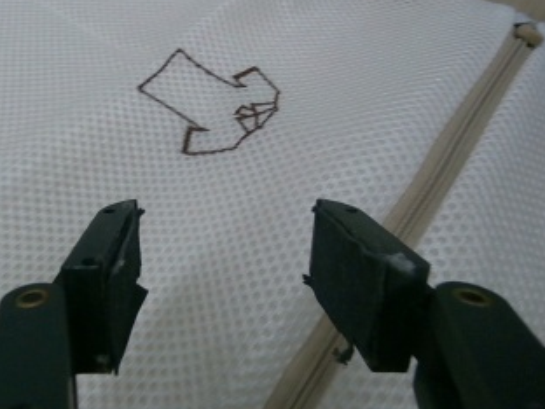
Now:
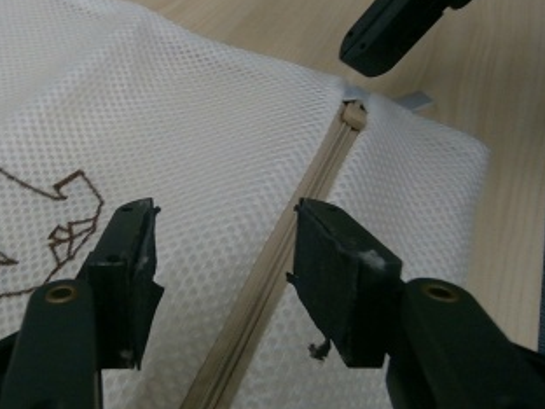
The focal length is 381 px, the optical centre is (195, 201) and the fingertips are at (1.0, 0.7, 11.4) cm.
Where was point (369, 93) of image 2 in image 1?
[541, 19]
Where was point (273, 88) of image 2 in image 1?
[433, 14]
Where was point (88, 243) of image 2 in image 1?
[274, 117]
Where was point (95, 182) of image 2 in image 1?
[269, 77]
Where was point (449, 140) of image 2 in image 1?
out of view
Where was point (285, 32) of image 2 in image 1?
out of view
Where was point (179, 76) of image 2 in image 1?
out of view
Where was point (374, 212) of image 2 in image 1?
[540, 136]
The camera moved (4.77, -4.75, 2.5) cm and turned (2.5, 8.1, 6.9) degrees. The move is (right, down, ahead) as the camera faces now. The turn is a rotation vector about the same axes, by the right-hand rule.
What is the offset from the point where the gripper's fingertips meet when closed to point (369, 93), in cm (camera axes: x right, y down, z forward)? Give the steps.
Same point in image 1: (541, 19)
Lens distortion: small
Corrected for the turn = (541, 19) rotated by (-2.5, -8.1, -6.9) degrees = (428, 24)
Shift in y = 24 - 93 = -69 px
Pixels from centre = 24 - 201 = -177 px
Depth = (focal length * move down - pixels from centre * move ahead) / shift = (381 * (-4.75) - (-177) * 2.5) / (-69) = (-1809.75 - (-442.5)) / (-69) = -1367.25 / (-69) = 19.8 cm
Right of the camera = (x - centre x) * depth / focal length = (369 - 195) * 19.8 / 381 = 9.0 cm
Down from the camera = (y - centre y) * depth / focal length = (93 - 201) * 19.8 / 381 = -5.6 cm
Offset = (right, down, depth) - fingertips = (9.0, -5.6, 19.8) - (1.0, 0.7, 11.4) = (8.0, -6.3, 8.4) cm
Would the fingertips close on that exact spot? no
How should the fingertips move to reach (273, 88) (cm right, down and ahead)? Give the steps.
Same point in image 1: (433, 14)
Lens distortion: small
Corrected for the turn = (433, 14) rotated by (-2.5, -8.1, -6.9) degrees = (340, 24)
Shift in x = 340 - 273 = 67 px
Pixels from centre = 340 - 195 = 145 px
Depth = (focal length * move right - pixels from centre * move ahead) / shift = (381 * 4.77 - 145 * 2.5) / 67 = (1817.37 - 362.5) / 67 = 1454.87 / 67 = 21.7 cm
Right of the camera = (x - centre x) * depth / focal length = (273 - 195) * 21.7 / 381 = 4.4 cm
Down from the camera = (y - centre y) * depth / focal length = (88 - 201) * 21.7 / 381 = -6.4 cm
Offset = (right, down, depth) - fingertips = (4.4, -6.4, 21.7) - (1.0, 0.7, 11.4) = (3.4, -7.1, 10.3) cm
Would the fingertips close on that exact spot? no
